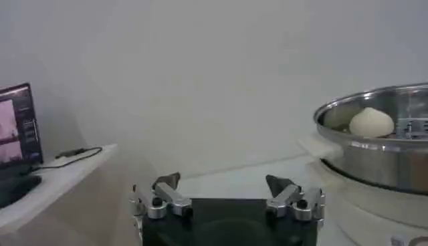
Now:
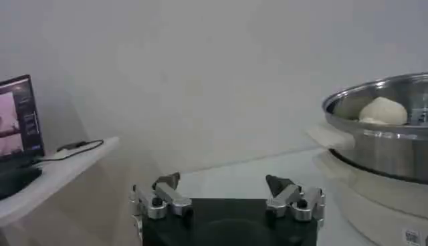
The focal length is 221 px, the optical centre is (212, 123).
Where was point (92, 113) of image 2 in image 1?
[91, 120]
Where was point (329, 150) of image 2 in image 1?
[320, 159]
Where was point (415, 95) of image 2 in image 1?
[401, 106]
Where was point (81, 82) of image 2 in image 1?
[80, 90]
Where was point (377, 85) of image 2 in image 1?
[365, 96]
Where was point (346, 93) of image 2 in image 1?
[336, 103]
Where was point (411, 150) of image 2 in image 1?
[395, 161]
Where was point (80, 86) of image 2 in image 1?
[79, 94]
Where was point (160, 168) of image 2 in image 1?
[157, 173]
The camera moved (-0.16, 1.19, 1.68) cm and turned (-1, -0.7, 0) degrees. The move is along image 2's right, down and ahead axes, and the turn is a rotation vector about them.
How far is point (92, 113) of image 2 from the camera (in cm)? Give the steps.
Same point in image 1: (91, 120)
Lens distortion: small
Corrected for the turn = (91, 120) rotated by (1, 0.7, 0) degrees = (94, 116)
Disparity in y = 116 − 113 = 3 px, too small to triangulate
Depth ≈ 78.9 cm
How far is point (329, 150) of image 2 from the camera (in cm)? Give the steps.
Same point in image 1: (320, 159)
Lens distortion: small
Corrected for the turn = (320, 159) rotated by (1, 0.7, 0) degrees = (323, 155)
Disparity in x = 323 − 329 = -6 px, too small to triangulate
Depth ≈ 39.3 cm
